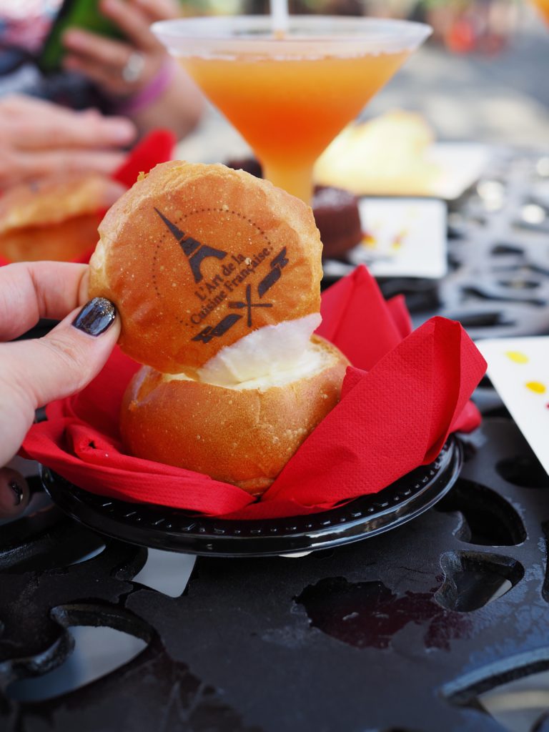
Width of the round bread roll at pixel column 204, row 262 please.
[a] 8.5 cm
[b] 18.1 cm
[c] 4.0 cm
[a]
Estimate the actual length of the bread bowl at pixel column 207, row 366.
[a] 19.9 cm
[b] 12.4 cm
[b]
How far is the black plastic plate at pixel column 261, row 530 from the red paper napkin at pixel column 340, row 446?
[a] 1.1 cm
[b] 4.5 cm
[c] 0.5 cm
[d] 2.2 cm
[b]
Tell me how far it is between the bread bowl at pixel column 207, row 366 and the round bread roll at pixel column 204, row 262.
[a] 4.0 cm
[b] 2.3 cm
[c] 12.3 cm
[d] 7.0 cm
[a]
